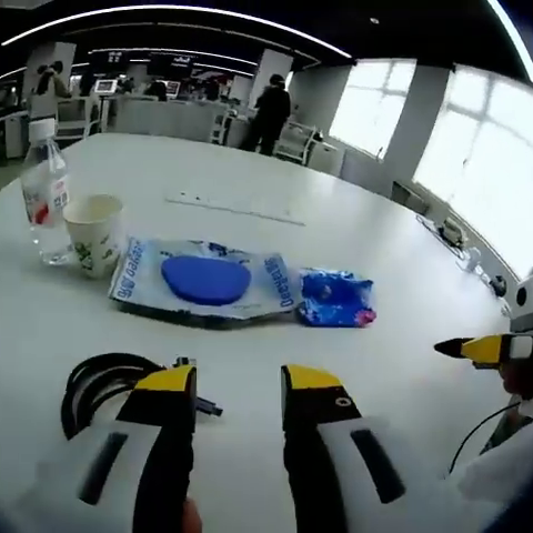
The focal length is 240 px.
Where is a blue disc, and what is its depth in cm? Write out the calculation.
Location: (201, 280)
Edges: (162, 276), (248, 286)
Size in pixels = √((248 − 162)² + (286 − 276)²) = 87 px
Physical size ≈ 10.2 cm
Distance from the camera = focal length × physical size / size in pixels = 240 × 10.2 / 87 = 28.1 cm
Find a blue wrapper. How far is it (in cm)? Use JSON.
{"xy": [337, 299], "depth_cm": 30.5}
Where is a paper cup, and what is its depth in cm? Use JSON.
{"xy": [97, 213], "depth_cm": 23.3}
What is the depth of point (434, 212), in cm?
173.4
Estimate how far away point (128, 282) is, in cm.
23.3
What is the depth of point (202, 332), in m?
0.229
